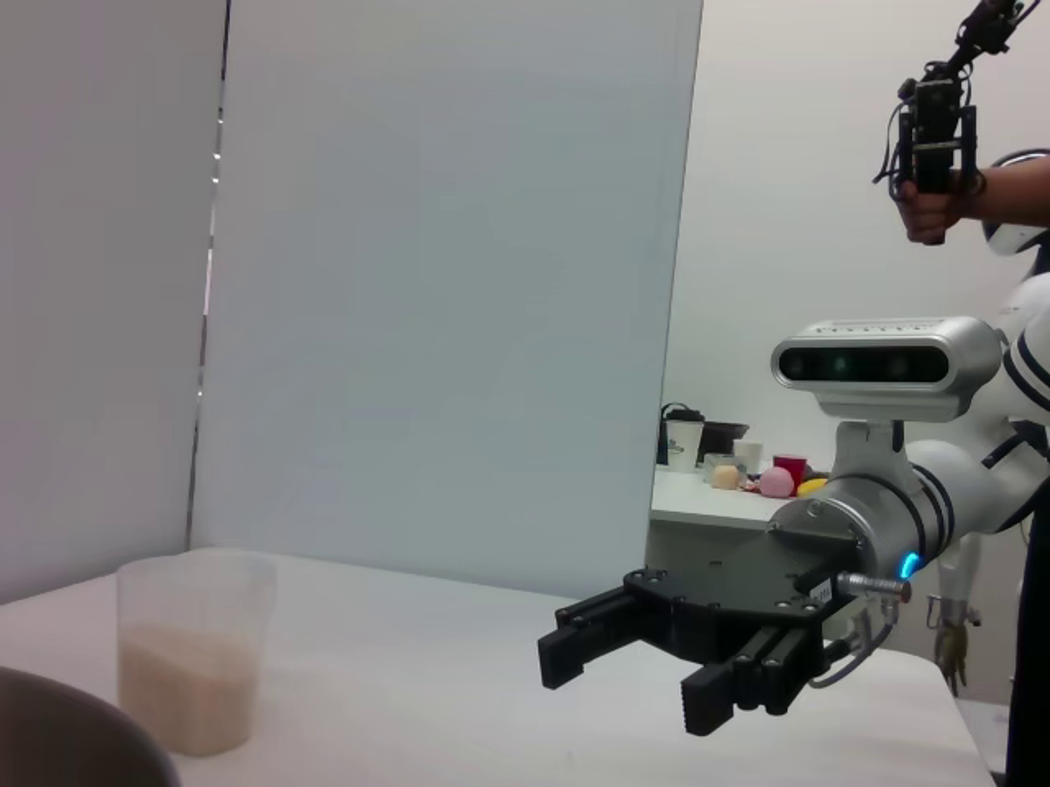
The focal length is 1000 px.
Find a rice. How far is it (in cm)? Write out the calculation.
Location: (189, 689)
Opposite edges: (118, 686), (252, 696)
Apparent span = sqrt((252 - 118)**2 + (696 - 686)**2) = 134 px
Actual span ~ 6.0 cm
Depth = focal length * actual span / apparent span = 1000 * 6.0 / 134 = 44.8 cm
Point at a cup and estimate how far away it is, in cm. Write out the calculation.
Location: (196, 646)
Opposite edges: (117, 652), (263, 652)
Apparent span = 263 - 117 = 146 px
Actual span ~ 6.5 cm
Depth = focal length * actual span / apparent span = 1000 * 6.5 / 146 = 44.5 cm
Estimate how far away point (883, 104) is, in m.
2.10
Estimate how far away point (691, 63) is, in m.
0.77
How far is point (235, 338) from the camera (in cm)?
84.2
